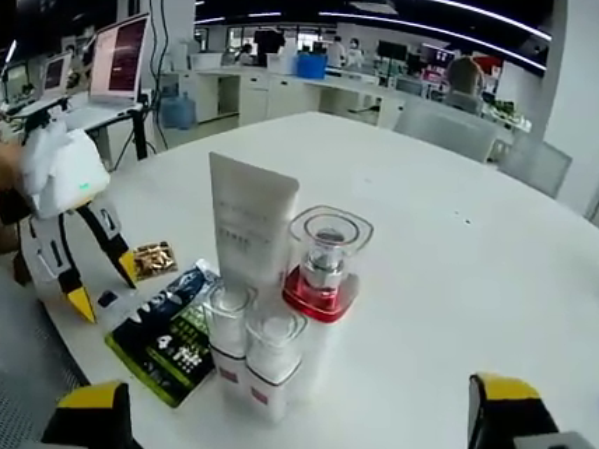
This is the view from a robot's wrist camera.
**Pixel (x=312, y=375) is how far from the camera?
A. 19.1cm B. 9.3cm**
A

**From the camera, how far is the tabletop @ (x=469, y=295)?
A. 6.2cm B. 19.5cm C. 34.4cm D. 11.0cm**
C

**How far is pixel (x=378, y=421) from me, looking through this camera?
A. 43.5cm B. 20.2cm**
B

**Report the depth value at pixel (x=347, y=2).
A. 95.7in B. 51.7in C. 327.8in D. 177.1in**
D

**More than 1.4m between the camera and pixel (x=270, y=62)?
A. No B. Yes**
B

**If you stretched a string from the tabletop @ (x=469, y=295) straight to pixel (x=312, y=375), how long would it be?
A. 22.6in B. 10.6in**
B

